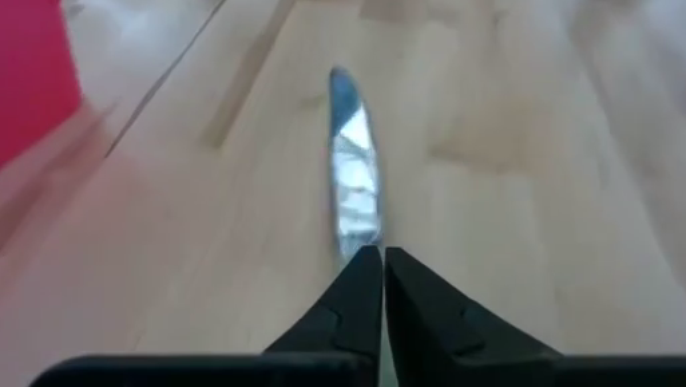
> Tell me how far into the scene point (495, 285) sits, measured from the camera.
147 mm, roughly.
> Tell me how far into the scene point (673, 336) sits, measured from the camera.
137 mm, roughly.
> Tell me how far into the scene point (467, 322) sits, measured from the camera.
67 mm, roughly.
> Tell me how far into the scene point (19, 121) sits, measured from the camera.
170 mm, roughly.
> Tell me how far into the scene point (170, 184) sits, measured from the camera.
169 mm, roughly.
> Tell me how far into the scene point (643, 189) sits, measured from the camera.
183 mm, roughly.
